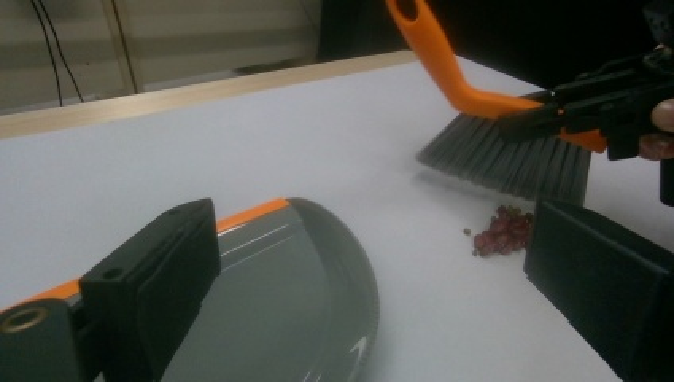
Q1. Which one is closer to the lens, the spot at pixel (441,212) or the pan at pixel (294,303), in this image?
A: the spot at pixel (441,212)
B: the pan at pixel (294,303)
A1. B

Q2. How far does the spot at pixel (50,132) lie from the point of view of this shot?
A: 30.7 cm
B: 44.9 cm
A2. A

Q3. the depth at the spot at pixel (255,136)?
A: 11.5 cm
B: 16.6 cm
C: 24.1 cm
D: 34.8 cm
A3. D

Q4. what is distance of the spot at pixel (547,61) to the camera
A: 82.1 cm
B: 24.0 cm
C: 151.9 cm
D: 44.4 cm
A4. A

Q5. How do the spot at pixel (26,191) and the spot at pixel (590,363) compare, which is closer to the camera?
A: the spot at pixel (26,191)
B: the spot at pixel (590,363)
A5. B

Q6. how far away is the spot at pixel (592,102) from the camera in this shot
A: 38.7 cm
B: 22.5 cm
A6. B

